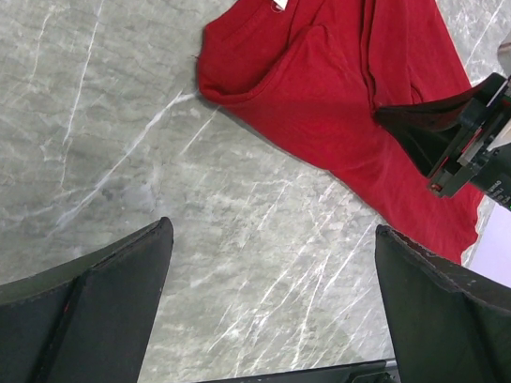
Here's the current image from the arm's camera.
> Which side of the red cloth at (358, 43) do I nudge, right or left, so it ends up farther from the middle of the image?
left
> To get the red cloth at (358, 43) out of the picture by the shortest sideways route, do I slide it left or right?
right
